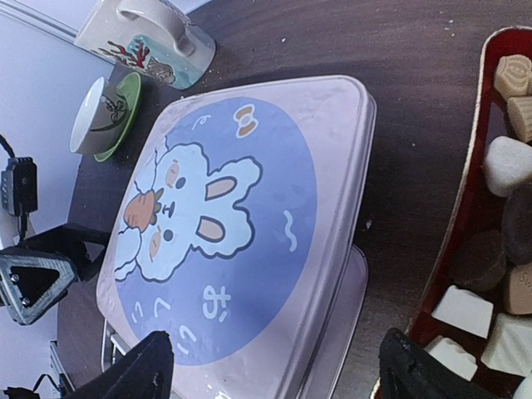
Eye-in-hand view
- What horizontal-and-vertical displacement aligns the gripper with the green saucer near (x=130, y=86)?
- 0.223 meters to the left and 0.093 meters up.
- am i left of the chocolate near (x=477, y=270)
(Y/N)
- Y.
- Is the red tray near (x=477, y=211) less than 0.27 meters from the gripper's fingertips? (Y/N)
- Y.
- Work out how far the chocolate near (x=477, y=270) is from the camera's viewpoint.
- 0.094 meters.
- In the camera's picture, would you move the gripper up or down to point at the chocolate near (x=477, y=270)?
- Up.
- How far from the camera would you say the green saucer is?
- 0.381 meters.
